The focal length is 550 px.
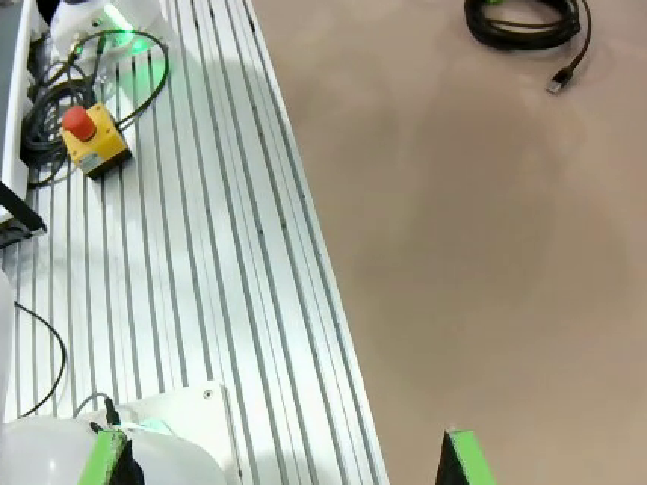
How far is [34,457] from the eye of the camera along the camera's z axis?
1.028 feet

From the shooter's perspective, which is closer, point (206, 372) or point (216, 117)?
point (206, 372)

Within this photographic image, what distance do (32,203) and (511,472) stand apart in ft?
2.470

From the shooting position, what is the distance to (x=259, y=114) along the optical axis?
747 millimetres

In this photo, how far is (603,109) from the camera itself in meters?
0.473

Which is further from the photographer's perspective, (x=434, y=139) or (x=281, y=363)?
(x=281, y=363)

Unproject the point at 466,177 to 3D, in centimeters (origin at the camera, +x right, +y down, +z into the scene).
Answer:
(12.5, -5.8, 46.5)

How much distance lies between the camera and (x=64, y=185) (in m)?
0.764

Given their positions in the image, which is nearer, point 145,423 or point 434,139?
point 434,139

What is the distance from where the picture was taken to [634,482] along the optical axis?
324mm

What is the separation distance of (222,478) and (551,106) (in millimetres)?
485

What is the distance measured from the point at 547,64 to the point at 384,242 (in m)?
0.266

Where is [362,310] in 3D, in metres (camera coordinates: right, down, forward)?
(0.031, 0.053, 0.426)

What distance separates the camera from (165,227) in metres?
0.684

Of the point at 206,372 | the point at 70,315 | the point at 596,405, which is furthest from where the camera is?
the point at 70,315

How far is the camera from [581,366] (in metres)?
0.373

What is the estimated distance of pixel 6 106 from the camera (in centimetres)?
79.9

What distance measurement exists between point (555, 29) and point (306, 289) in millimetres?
393

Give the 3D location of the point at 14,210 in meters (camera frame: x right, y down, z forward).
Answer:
(-0.388, -0.048, 0.613)

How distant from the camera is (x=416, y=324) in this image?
41.3cm

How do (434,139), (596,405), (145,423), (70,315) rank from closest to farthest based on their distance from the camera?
(596,405) < (434,139) < (145,423) < (70,315)

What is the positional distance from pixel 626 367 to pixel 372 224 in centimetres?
23.9

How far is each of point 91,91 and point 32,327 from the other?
39.4 centimetres
